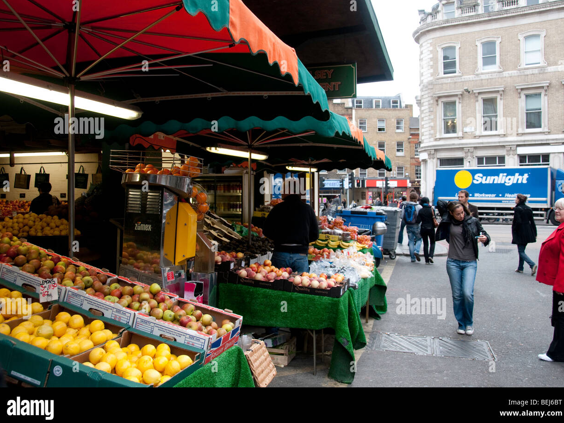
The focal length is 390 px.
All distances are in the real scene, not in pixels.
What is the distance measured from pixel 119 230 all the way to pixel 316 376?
2.96 meters

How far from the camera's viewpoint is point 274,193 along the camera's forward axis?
15.9 m

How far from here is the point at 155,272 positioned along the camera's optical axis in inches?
159

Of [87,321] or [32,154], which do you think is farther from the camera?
[32,154]

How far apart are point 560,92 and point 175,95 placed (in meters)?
30.1

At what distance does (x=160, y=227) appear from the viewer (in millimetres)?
3940

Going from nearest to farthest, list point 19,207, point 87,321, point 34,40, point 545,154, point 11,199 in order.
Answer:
point 87,321
point 34,40
point 19,207
point 11,199
point 545,154

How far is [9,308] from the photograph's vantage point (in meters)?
2.79

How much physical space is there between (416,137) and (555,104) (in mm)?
22467

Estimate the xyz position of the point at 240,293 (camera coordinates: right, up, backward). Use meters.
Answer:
(-0.51, -1.01, -4.75)

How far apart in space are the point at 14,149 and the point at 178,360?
10.6 meters

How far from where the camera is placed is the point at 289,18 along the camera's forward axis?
8.43 m

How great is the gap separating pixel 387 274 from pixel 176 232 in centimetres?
737

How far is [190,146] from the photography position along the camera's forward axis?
7.30 m

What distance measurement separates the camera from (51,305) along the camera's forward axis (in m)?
2.99

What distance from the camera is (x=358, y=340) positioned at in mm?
4924

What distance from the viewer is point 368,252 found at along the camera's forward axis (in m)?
8.23

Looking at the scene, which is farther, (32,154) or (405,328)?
(32,154)

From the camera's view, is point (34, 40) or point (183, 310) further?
point (34, 40)

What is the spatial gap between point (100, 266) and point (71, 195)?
286 centimetres

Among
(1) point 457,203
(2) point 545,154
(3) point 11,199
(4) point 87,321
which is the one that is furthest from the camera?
(2) point 545,154

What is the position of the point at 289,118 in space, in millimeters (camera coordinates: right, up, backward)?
(92, 1074, -4429)

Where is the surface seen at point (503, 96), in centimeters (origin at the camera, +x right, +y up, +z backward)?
(1581, 823, -2728)
